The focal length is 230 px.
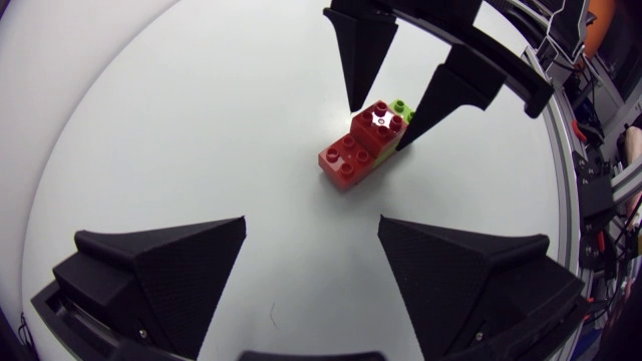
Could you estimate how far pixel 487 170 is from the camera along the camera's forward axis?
18.6cm

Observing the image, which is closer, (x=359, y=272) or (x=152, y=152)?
(x=359, y=272)

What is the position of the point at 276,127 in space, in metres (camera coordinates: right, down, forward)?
(-0.033, -0.034, 0.217)

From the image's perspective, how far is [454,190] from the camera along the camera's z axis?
18.0cm

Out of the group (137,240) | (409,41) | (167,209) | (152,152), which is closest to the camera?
(137,240)

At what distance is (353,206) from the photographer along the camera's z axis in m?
0.180

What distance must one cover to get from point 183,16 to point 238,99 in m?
0.355

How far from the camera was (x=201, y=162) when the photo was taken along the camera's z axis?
20.4cm

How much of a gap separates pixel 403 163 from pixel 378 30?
118 mm

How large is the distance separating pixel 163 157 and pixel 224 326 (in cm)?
17.8

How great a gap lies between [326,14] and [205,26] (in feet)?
1.067

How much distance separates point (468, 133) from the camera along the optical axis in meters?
0.206

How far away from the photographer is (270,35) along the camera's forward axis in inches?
11.51

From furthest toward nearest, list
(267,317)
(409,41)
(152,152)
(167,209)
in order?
(409,41) > (152,152) > (167,209) > (267,317)

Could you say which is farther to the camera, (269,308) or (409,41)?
(409,41)

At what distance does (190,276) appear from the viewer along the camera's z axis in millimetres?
61

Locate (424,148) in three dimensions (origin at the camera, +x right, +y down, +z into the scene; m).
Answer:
(0.110, -0.014, 0.200)

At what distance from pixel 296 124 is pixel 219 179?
89 mm

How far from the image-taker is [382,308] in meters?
0.142

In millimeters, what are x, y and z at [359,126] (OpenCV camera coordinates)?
(35, -26, 158)

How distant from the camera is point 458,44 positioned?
76mm

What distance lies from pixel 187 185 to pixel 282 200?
9.5 cm
